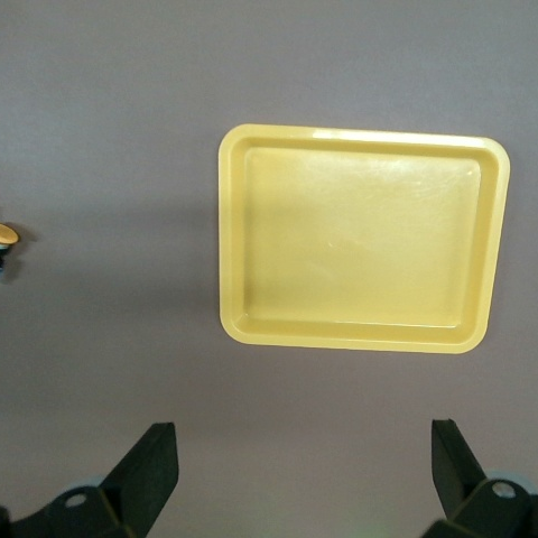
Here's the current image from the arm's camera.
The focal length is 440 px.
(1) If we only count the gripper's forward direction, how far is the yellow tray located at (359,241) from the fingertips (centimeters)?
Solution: 38.6
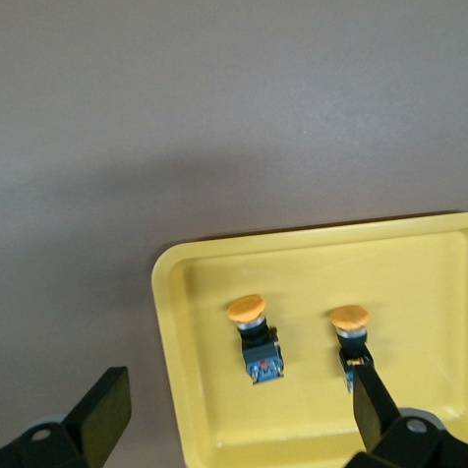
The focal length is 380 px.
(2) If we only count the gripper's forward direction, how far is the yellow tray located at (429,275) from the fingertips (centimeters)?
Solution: 21.8
